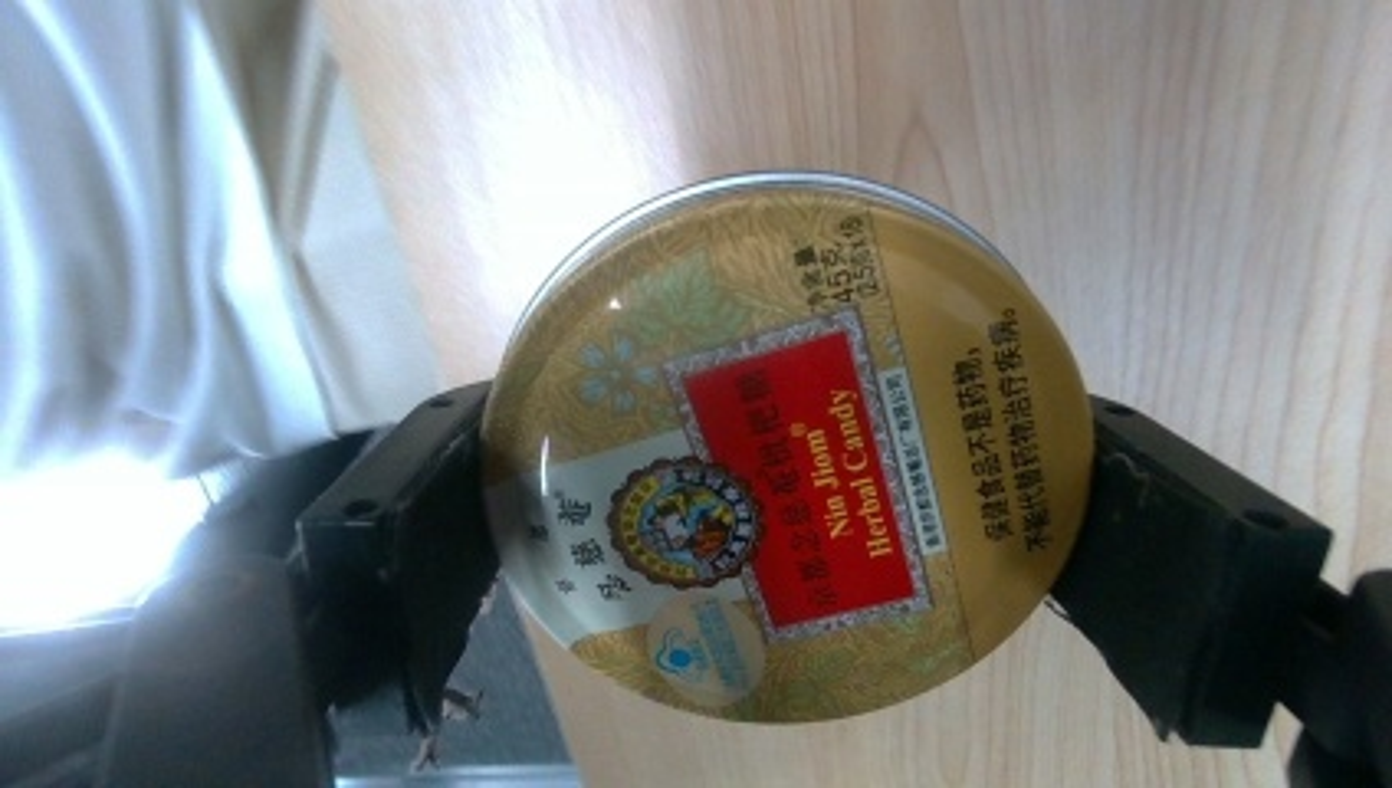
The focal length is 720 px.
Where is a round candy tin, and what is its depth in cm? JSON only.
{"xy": [789, 421], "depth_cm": 7.5}
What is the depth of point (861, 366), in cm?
7.3
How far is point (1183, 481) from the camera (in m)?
0.070
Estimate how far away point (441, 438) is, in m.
0.079
